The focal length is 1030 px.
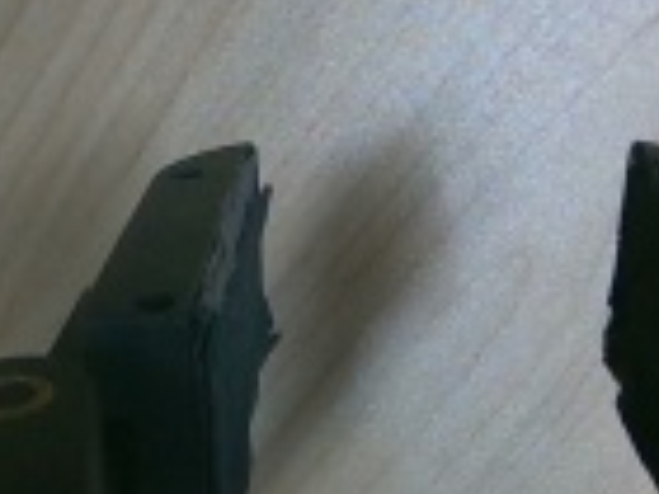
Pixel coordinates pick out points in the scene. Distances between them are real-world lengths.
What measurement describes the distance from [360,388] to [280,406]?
11 mm

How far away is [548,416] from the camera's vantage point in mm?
140

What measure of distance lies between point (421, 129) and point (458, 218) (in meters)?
0.013

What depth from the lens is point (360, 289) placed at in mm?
133

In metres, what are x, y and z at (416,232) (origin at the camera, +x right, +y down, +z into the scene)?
(0.012, -0.002, 0.134)

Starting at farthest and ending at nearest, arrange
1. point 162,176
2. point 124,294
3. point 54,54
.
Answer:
point 54,54 > point 162,176 > point 124,294

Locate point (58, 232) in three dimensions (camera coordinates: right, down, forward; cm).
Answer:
(-3.3, -0.2, 12.5)

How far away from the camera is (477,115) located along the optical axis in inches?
5.27

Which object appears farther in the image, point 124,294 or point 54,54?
point 54,54

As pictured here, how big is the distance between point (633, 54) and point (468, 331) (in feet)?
0.144

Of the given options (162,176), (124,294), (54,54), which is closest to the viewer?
(124,294)

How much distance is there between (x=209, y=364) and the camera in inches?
3.15

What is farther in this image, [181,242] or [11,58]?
[11,58]

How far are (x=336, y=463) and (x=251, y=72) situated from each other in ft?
0.170

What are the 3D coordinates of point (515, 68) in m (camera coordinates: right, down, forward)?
(0.025, -0.024, 0.134)

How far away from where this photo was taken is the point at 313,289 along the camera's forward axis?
13.2cm

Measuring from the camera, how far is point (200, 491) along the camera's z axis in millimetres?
81

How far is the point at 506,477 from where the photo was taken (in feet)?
0.459

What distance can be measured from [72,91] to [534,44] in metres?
0.059

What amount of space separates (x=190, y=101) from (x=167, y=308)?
5.2cm

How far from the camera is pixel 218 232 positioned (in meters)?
0.091

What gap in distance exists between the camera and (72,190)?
0.125m
